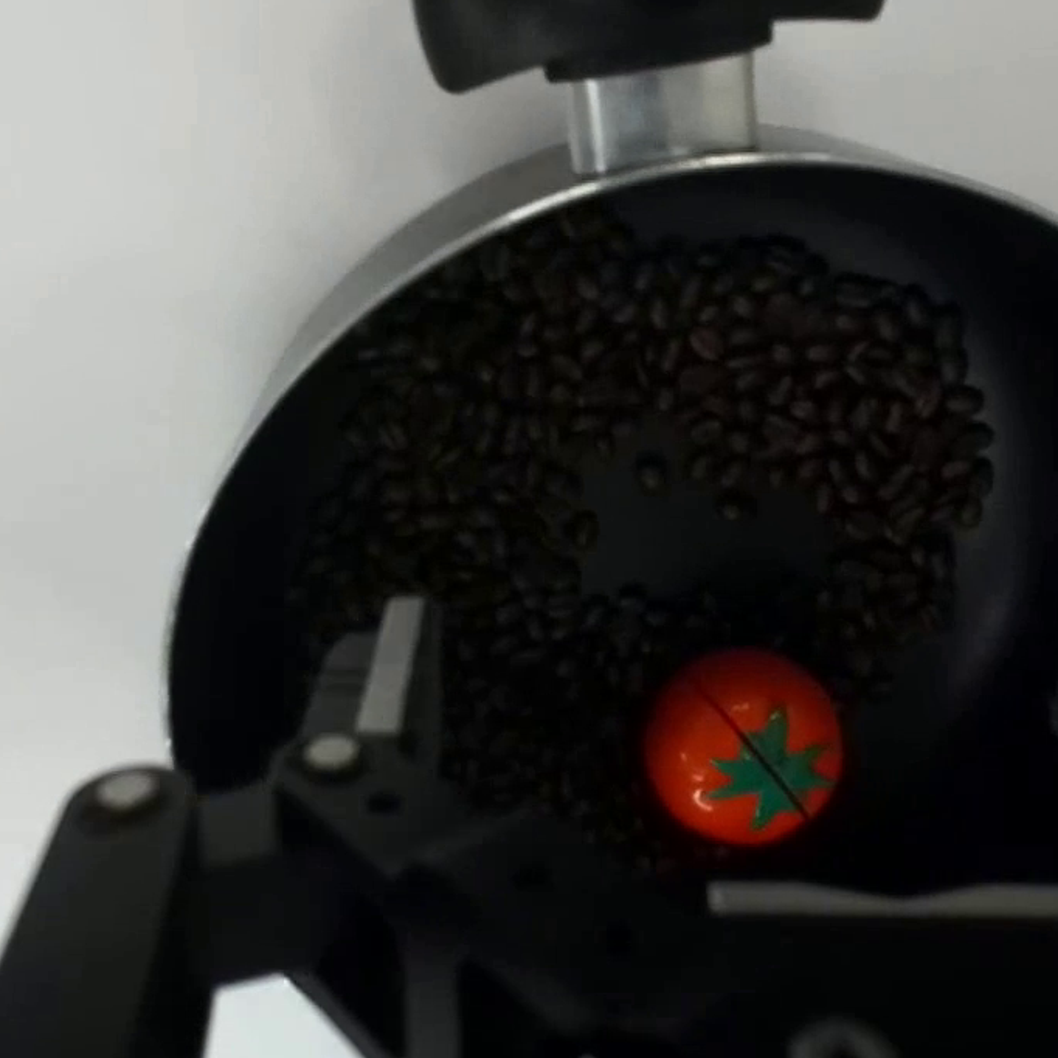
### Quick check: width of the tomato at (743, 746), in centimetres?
Looks like 5.9 centimetres.

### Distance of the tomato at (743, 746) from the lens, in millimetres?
Maybe 333 millimetres.

